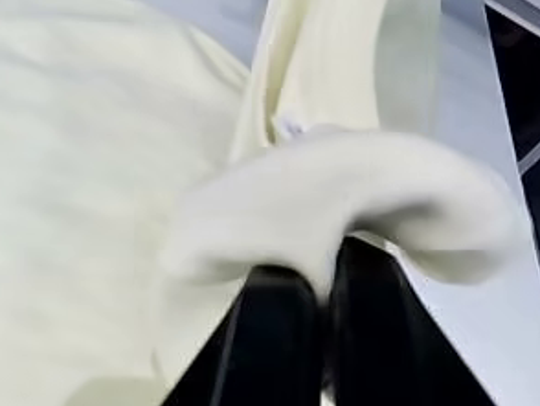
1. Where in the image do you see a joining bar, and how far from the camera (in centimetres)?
Not in frame.
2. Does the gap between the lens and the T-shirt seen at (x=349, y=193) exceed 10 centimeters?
No.
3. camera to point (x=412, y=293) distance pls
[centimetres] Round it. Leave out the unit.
7
